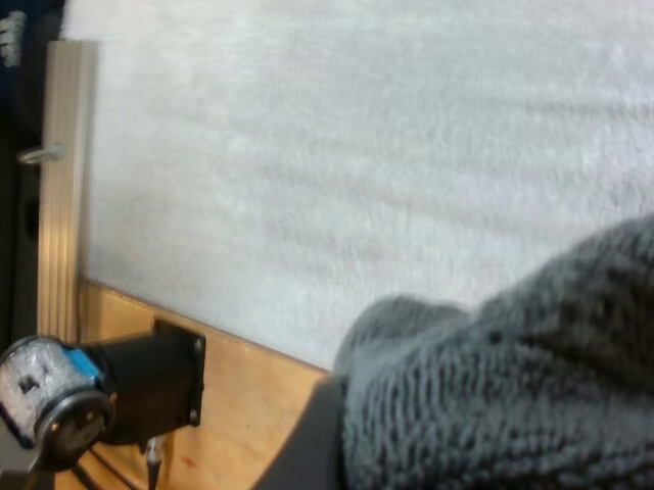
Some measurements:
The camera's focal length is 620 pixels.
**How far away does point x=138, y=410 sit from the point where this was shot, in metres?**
0.488 m

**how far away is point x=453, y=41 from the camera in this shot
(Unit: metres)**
0.369 m

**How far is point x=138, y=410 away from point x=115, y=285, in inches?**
6.7 in

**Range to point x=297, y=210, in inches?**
18.3 in

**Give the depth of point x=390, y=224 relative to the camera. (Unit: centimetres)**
41.1 cm

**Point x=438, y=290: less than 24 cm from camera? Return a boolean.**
false

